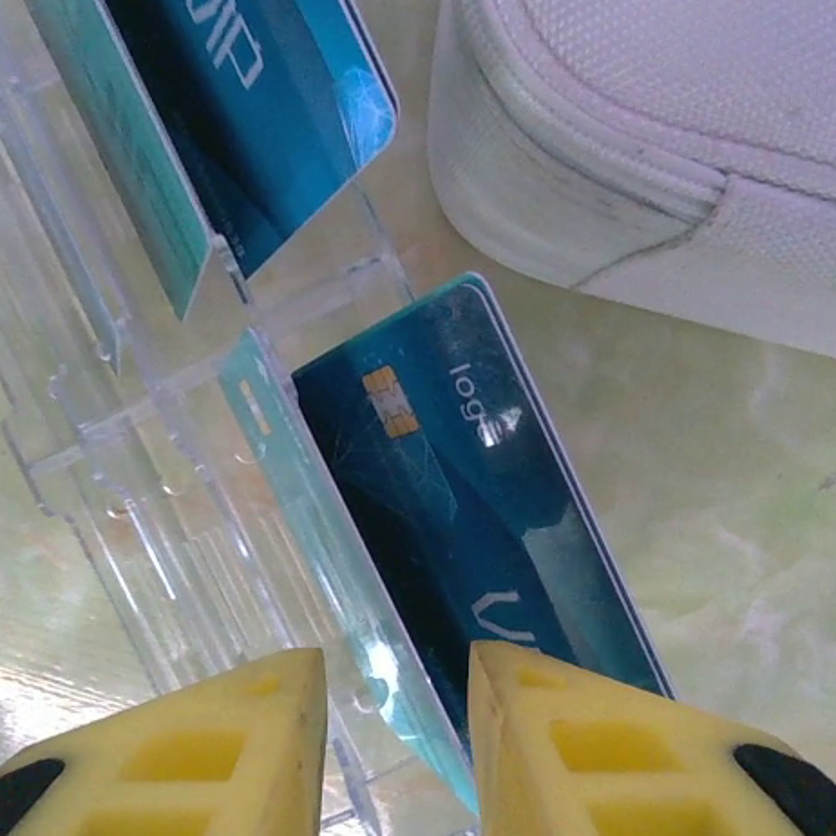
Input: Move the end effector until it points at the white case at [706, 131] — how far in each direction, sideways and vertical (centimeters)?
Output: 4.9 to the right; 6.5 up
Input: With 9.4 cm more along my pointing direction, would I still be short of the white case at [706, 131]? Answer yes or no.
Output: no
